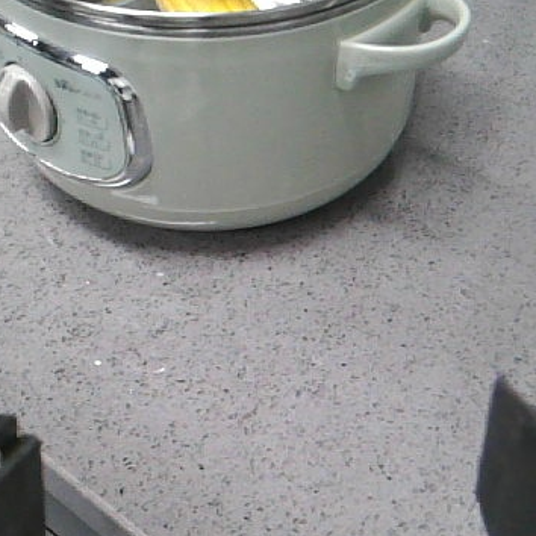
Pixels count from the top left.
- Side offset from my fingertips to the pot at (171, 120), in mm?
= 37 left
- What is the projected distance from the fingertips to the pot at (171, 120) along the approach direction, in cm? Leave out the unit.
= 24.4
